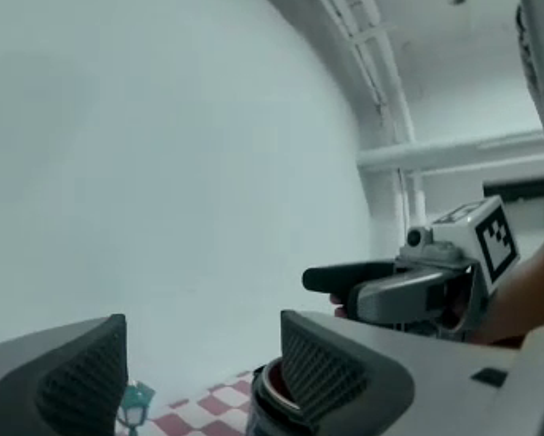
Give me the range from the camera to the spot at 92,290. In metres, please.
Its depth is about 0.386 m.
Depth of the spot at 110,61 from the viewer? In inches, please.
Depth: 16.5 in.
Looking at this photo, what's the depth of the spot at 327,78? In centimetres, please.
The camera is 180.0 cm from the spot at 327,78.
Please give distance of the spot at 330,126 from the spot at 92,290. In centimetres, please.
The distance is about 170.6 cm.
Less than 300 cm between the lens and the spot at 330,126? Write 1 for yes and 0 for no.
1
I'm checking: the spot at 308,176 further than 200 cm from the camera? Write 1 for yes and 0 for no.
0
